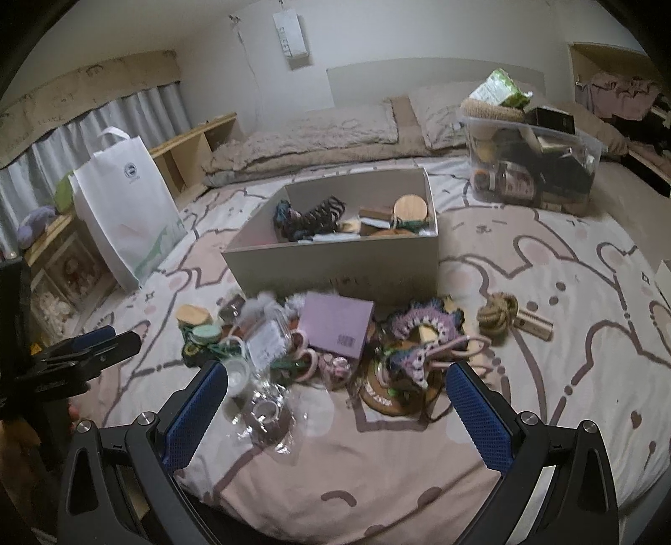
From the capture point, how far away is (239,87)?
1.047m

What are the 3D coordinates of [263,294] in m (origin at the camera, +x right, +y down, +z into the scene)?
(-0.109, 0.009, 0.367)

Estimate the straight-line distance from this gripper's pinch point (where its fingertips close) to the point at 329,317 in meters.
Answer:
0.181

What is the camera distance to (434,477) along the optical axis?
181 mm

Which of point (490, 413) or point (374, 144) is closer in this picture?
point (490, 413)

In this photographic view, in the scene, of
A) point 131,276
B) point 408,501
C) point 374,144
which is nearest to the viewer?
point 408,501

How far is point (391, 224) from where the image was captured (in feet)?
1.542

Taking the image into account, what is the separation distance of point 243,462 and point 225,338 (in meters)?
0.189

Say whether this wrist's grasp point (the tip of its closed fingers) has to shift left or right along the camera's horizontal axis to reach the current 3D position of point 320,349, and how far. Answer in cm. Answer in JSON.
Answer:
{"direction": "left", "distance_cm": 2.3}

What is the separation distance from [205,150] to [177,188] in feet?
0.925

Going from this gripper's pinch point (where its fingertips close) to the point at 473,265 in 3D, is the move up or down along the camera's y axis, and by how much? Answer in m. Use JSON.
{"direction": "up", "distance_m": 0.074}

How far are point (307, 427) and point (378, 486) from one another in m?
0.104

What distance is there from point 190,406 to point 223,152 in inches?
49.43

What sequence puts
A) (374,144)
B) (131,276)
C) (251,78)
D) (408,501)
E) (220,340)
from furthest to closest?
(251,78)
(374,144)
(131,276)
(220,340)
(408,501)

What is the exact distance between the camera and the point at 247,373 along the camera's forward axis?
27.7 cm

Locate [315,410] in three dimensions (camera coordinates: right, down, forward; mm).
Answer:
(-26, 139, 272)

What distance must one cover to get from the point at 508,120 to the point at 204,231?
2.823 ft

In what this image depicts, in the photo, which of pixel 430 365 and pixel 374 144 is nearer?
pixel 430 365

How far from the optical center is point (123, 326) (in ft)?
1.462

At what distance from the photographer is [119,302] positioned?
1.683ft

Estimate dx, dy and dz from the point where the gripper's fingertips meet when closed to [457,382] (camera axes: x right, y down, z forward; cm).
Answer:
(5.1, 0.5, -3.0)

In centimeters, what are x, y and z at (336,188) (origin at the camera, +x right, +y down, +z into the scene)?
(-0.3, -21.4, 52.4)

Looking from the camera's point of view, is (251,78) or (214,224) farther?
(251,78)

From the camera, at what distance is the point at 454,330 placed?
0.259 m

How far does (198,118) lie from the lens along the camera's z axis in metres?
1.182

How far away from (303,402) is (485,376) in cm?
21.4

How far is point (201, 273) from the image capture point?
0.553 metres
